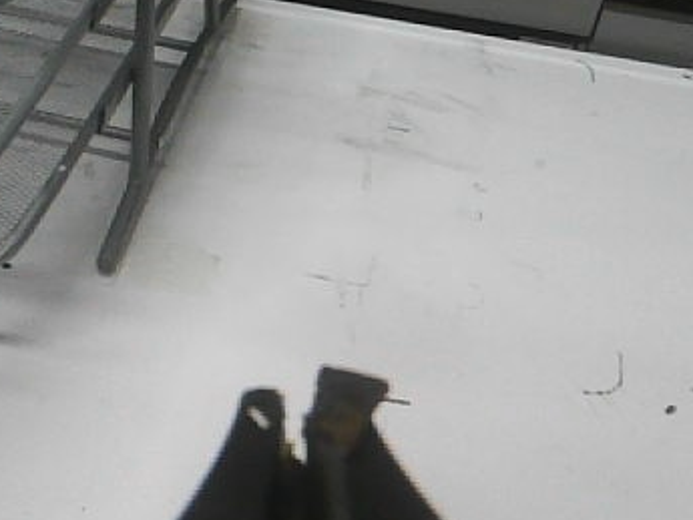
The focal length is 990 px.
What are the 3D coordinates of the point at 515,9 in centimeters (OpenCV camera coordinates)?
(11.8, -17.5, 69.0)

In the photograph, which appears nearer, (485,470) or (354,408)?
(354,408)

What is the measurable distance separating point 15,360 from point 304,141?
225 mm

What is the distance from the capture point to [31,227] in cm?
42.2

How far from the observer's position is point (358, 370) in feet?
1.53

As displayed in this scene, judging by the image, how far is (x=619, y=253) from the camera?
55.2 cm

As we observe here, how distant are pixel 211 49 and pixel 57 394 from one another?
0.936ft

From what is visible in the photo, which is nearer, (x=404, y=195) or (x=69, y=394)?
(x=69, y=394)

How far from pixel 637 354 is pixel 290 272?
0.573ft

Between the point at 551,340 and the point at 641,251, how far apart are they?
95mm

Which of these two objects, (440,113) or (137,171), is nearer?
(137,171)

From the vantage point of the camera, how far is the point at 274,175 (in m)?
0.56

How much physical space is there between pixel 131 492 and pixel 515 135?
33.6cm

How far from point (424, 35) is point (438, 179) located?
160 mm

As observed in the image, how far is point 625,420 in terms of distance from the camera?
1.530 feet

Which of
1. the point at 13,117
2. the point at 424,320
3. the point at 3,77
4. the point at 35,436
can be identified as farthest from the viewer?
the point at 3,77

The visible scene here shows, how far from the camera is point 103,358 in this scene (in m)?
0.45

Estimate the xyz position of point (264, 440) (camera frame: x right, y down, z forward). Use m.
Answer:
(-0.008, 0.018, 0.098)

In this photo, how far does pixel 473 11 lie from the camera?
0.70 metres

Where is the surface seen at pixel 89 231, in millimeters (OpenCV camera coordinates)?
(-133, -14, 505)

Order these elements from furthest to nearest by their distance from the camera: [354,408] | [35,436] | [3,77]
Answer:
[3,77], [35,436], [354,408]

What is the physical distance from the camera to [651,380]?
0.49m

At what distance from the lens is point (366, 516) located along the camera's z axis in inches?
3.32
